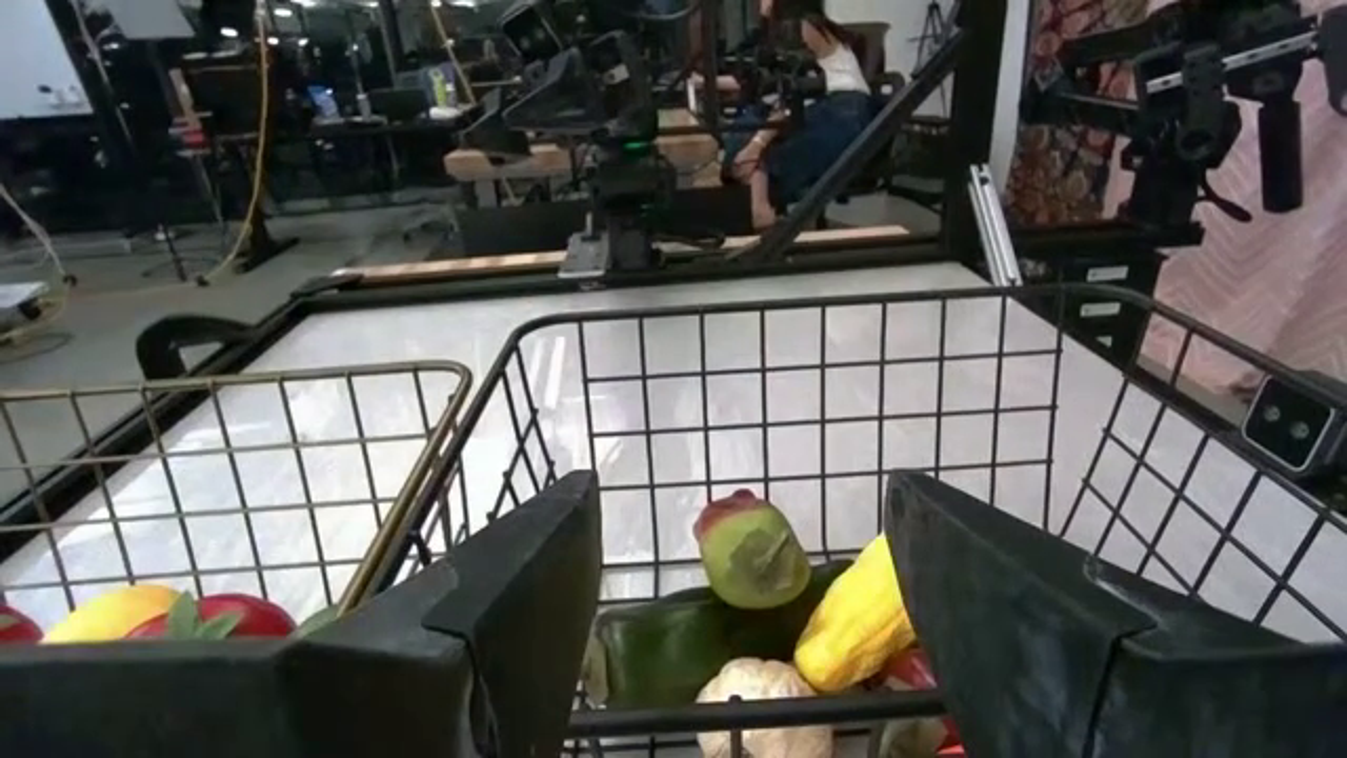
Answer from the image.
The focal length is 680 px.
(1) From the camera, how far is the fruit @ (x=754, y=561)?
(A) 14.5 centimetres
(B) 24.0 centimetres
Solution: (B)
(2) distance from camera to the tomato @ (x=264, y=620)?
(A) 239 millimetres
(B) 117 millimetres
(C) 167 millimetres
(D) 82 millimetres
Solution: (A)
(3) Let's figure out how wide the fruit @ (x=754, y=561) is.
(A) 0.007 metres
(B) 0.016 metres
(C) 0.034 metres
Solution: (C)
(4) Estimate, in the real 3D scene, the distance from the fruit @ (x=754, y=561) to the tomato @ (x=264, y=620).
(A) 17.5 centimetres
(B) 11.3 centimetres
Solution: (A)
